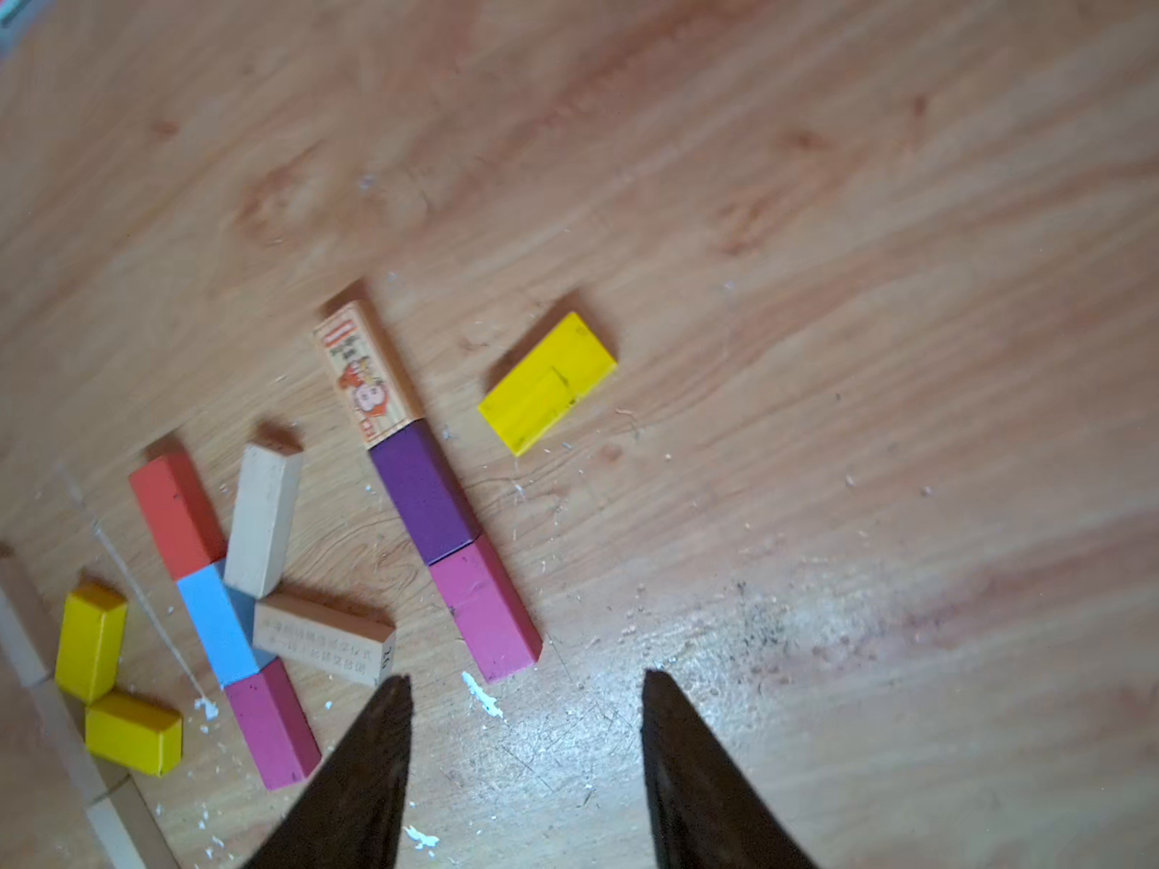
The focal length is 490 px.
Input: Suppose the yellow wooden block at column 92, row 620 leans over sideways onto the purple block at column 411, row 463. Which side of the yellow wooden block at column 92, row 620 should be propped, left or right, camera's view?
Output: Right.
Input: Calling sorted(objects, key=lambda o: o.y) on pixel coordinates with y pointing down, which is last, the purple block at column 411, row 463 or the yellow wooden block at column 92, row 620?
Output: The yellow wooden block.
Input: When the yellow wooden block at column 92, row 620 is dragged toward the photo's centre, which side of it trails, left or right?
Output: Left.
